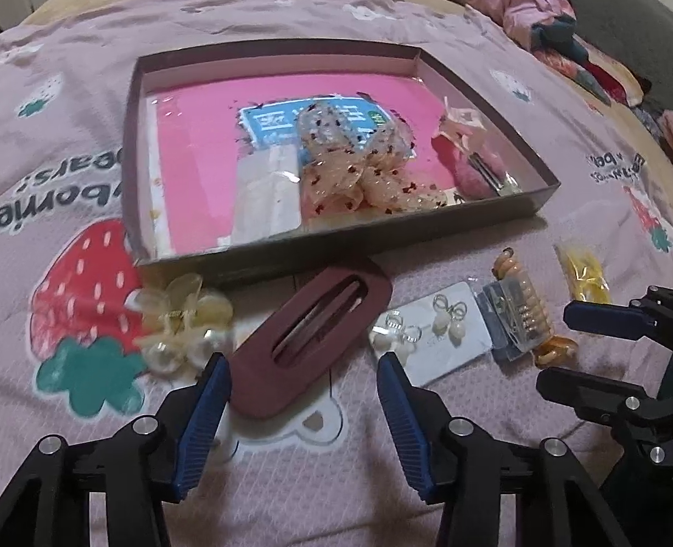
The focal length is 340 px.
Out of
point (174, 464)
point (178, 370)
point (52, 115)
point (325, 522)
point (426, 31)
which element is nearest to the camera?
point (174, 464)

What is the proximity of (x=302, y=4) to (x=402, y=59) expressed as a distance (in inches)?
9.06

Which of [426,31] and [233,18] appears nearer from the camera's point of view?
[233,18]

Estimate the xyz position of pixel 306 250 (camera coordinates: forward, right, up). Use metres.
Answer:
(0.155, -0.014, 0.011)

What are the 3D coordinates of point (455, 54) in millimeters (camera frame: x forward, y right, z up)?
(404, 185, 324)

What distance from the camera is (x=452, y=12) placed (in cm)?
68.6

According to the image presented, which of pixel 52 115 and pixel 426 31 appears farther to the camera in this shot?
pixel 426 31

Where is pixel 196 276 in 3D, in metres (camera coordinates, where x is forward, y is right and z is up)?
(0.135, -0.059, -0.001)

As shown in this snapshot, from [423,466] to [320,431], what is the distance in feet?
0.252

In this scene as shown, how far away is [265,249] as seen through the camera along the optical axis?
14.1cm

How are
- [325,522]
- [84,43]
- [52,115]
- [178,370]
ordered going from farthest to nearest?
[84,43] → [52,115] → [178,370] → [325,522]

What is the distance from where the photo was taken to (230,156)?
21.2 cm

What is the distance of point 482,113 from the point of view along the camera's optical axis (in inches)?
11.20

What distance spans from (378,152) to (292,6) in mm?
385

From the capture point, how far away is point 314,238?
14.8cm

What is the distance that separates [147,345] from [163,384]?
0.063 ft

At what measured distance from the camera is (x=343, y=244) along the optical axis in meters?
0.164

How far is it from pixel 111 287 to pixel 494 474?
0.590ft

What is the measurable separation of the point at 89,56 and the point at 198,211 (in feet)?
1.000

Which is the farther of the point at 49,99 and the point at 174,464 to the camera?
the point at 49,99

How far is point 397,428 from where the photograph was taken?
0.094 m

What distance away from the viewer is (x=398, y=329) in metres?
0.159

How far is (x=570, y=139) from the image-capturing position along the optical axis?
356 mm
